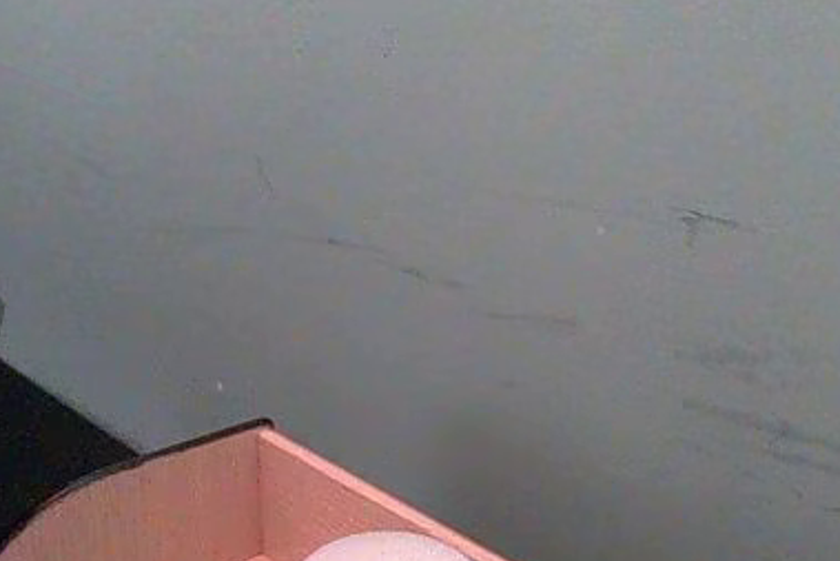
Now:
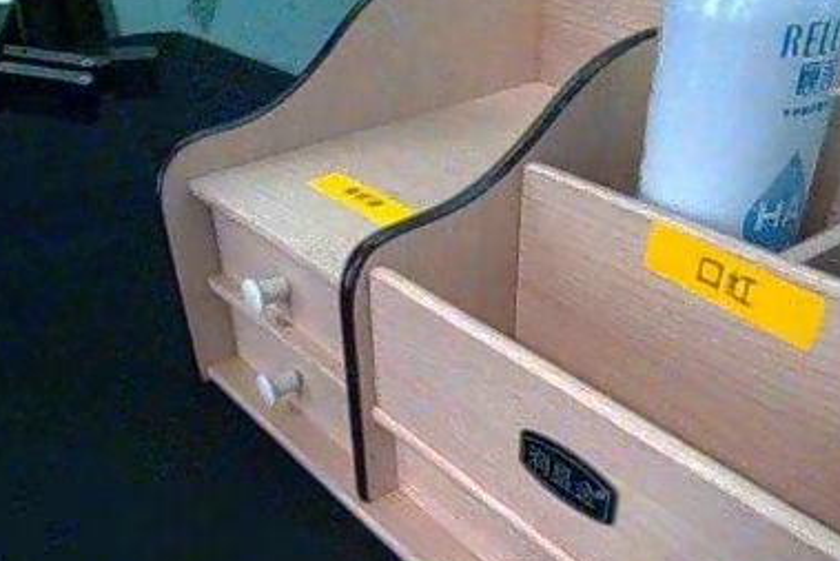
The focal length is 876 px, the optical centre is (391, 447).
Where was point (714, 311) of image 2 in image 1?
out of view
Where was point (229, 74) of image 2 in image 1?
[2, 405]
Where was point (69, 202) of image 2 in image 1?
out of view
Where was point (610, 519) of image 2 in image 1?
out of view
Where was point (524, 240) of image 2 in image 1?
out of view
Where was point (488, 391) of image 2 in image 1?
out of view
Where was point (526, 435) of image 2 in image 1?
out of view
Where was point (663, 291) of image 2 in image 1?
out of view
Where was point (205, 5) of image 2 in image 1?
out of view
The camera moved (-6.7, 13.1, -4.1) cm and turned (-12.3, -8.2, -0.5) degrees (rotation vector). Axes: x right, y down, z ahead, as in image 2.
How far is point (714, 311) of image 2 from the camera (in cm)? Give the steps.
Match in image 1: out of view, so can't triangulate
Estimated depth ≈ 21.9 cm
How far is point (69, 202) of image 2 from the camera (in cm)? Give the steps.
Match in image 1: out of view, so can't triangulate
Estimated depth ≈ 51.8 cm
